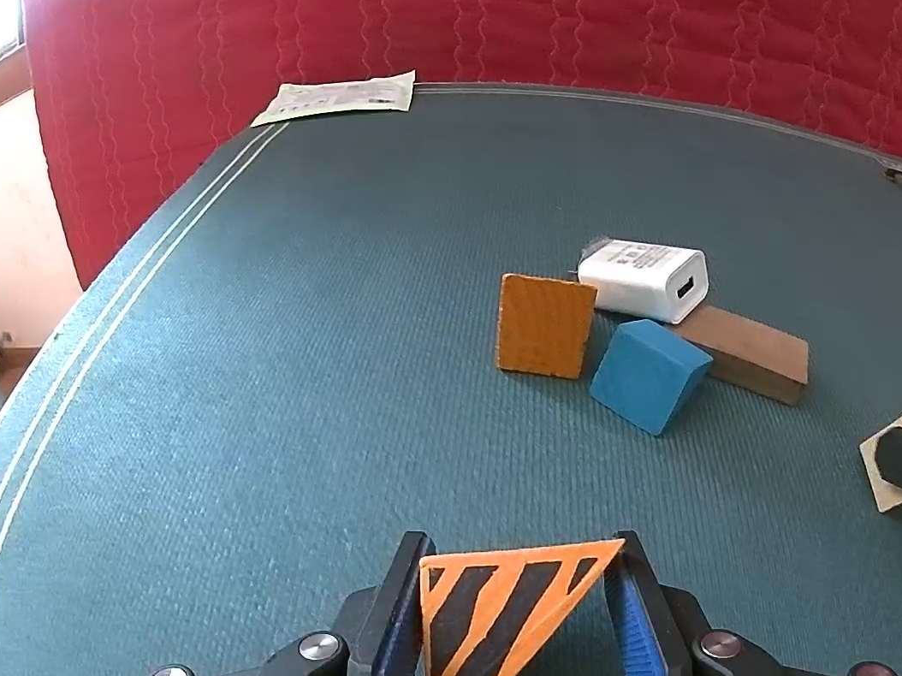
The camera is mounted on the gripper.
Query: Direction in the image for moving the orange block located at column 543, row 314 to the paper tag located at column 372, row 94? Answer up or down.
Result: Up.
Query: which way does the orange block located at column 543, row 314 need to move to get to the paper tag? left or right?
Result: Left.
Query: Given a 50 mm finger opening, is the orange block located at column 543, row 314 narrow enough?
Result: Yes.
